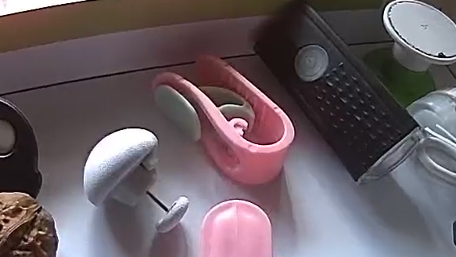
### Told to pick the object farther right in the photo, which should the robot choose: the pink clip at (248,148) or the dark remote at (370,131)?
the dark remote

### Spin the picture half a turn in its own plane. Which side of the pink clip is the dark remote on then, left or right?
left

